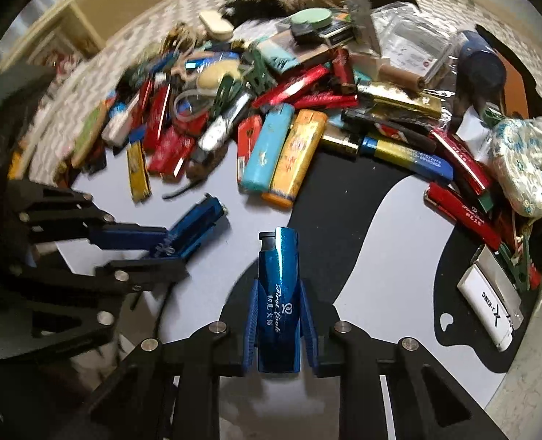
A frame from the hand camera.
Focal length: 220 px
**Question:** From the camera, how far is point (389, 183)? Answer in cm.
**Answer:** 15.1

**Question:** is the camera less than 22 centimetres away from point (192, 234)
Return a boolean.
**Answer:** true

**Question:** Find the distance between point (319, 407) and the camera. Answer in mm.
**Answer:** 102

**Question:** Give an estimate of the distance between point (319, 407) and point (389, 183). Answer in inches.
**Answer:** 6.5

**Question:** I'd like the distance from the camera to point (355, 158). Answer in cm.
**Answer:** 16.4

